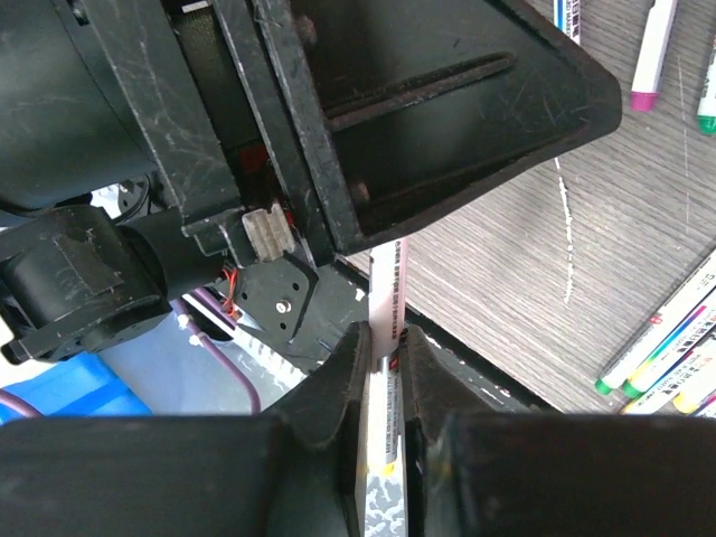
Find a pen. Give the pixel, then the depth in inches.
(384, 285), 5.1 in

How far are the surface at (561, 44) and the surface at (596, 288) from each other, in inches?
A straight line from the surface at (561, 44) to the surface at (596, 288) would be 6.5 in long.

Q: distance between the surface at (60, 399) and the surface at (480, 124), in inches?
As the crow flies, the surface at (60, 399) to the surface at (480, 124) is 21.4 in.

